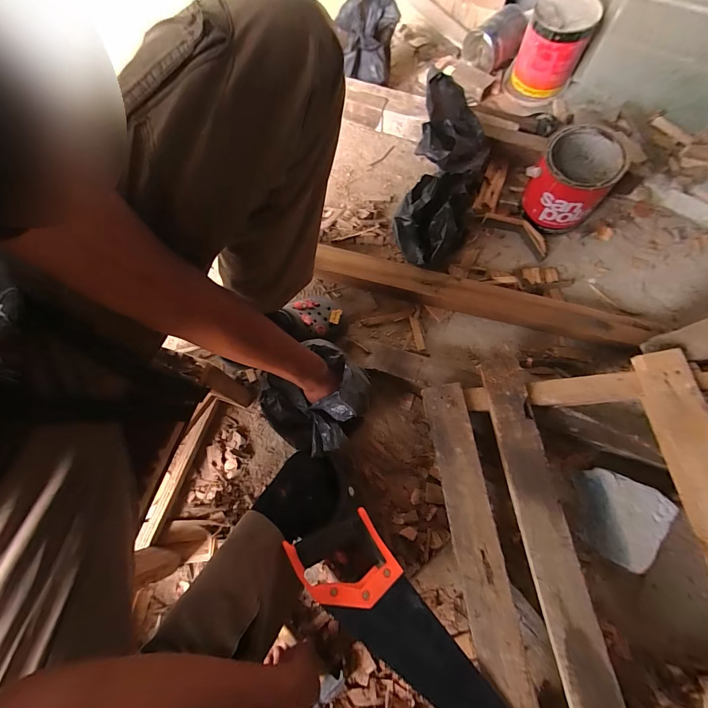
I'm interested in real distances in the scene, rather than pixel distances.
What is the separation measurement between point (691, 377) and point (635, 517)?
23.1cm

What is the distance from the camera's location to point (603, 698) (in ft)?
1.341

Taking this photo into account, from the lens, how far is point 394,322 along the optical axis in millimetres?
740

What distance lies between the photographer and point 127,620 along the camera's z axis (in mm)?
353

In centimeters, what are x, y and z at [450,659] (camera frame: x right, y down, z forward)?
(12.0, 38.2, 43.6)

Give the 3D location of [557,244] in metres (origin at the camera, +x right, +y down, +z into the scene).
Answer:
(0.468, -0.252, 0.803)

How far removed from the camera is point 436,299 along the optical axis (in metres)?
0.715

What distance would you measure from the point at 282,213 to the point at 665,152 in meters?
0.998

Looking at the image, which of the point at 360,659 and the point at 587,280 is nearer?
the point at 360,659

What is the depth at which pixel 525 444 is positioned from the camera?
1.691ft

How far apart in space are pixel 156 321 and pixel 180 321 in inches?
0.80

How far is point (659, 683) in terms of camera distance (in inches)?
20.70

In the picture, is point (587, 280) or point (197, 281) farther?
point (587, 280)

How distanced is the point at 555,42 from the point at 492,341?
752 millimetres

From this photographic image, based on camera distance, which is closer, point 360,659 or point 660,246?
point 360,659

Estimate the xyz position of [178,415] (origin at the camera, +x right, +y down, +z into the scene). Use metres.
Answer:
(-0.228, 0.080, 0.452)

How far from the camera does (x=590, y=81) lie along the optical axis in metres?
0.913

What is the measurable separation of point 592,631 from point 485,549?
14.5cm

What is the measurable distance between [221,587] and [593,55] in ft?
4.457

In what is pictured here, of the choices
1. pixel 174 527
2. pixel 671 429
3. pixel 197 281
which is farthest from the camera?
pixel 174 527

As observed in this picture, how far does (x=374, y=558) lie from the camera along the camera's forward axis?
1.620 feet

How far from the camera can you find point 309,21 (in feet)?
0.875

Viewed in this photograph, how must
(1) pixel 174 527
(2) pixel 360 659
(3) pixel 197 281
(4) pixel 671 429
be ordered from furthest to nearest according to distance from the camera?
1. (1) pixel 174 527
2. (2) pixel 360 659
3. (4) pixel 671 429
4. (3) pixel 197 281
